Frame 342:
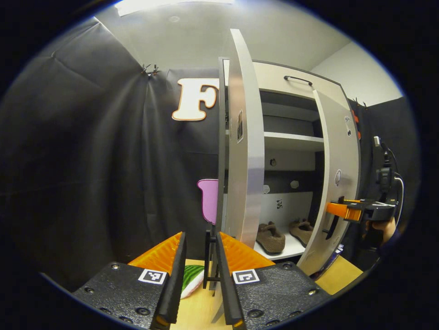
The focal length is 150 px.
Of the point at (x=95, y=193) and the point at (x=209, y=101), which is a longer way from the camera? the point at (x=209, y=101)
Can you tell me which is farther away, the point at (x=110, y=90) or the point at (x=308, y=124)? the point at (x=308, y=124)
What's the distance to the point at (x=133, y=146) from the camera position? 57.0 cm
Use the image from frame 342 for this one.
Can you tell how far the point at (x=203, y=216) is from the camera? 73.4 cm
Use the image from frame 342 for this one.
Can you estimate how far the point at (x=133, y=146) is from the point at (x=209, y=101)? 45.2 cm
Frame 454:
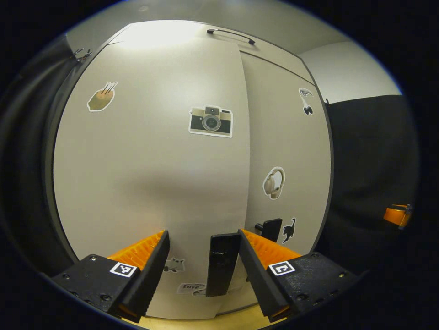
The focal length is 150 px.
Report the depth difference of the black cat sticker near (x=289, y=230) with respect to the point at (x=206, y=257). 8.7 cm
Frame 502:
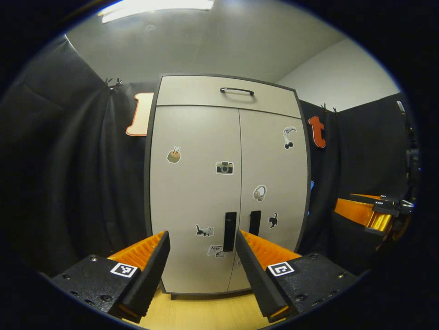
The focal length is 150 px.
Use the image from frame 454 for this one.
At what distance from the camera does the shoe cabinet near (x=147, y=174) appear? 12.2 cm
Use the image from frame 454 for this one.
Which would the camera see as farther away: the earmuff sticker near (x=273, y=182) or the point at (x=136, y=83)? the earmuff sticker near (x=273, y=182)
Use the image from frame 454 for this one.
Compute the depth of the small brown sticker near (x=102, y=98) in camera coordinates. 10.8 cm
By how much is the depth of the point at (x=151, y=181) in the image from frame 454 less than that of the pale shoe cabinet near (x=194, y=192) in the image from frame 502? 23.9 cm
